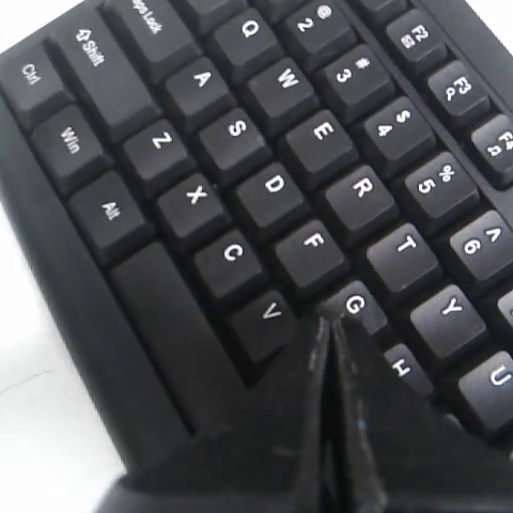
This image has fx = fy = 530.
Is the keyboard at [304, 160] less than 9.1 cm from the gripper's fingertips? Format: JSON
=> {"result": true}
